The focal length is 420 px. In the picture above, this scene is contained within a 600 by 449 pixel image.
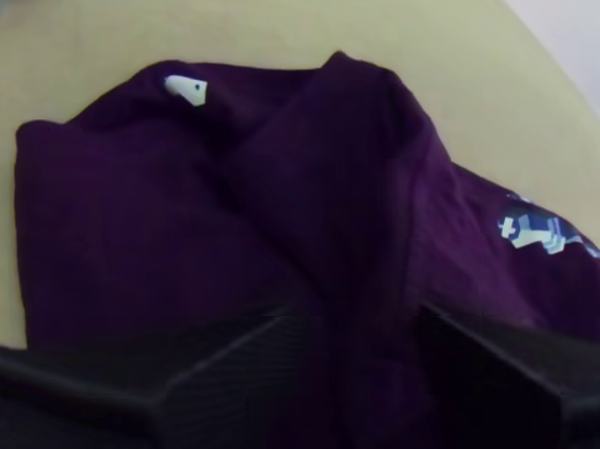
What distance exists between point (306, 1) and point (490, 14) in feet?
1.118

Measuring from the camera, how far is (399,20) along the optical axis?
370mm

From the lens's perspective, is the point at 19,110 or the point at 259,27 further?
the point at 259,27

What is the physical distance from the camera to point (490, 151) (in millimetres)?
296

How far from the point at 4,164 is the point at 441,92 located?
30.9 cm

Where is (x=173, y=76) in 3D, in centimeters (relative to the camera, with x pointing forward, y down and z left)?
(17.4, -6.4, 5.8)

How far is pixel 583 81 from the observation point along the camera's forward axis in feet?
1.903

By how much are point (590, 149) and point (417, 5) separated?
0.841ft

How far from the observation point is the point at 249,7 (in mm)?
292

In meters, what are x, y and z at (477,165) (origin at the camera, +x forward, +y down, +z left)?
(0.279, -0.042, -0.125)

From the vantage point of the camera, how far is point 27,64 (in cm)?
19.5

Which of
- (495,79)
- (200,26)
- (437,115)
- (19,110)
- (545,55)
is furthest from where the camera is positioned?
(545,55)

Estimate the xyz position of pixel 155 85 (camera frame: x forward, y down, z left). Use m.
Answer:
(0.172, -0.060, 0.065)

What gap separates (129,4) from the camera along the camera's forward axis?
251mm

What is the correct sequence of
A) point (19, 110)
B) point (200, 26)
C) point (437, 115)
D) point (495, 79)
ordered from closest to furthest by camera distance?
point (19, 110) < point (200, 26) < point (437, 115) < point (495, 79)

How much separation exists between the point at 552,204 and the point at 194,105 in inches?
10.64

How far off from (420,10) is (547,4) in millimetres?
444

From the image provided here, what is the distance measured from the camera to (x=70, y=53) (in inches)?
8.28

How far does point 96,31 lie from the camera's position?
22.7 centimetres

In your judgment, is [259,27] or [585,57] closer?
[259,27]

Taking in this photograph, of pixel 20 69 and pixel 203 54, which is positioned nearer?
pixel 20 69

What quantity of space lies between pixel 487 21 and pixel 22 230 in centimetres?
56.4

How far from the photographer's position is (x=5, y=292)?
13.6 cm
